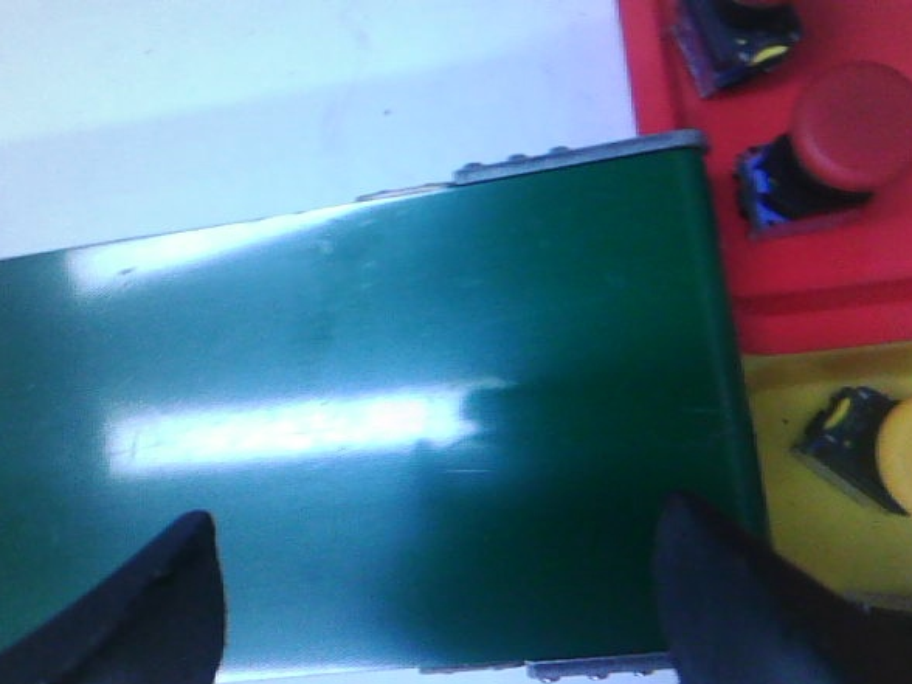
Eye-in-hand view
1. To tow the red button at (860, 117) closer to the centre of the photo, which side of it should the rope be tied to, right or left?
Left.
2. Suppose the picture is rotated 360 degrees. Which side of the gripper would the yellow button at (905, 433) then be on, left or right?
Right.
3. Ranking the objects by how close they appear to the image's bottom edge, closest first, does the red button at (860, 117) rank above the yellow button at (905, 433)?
No.
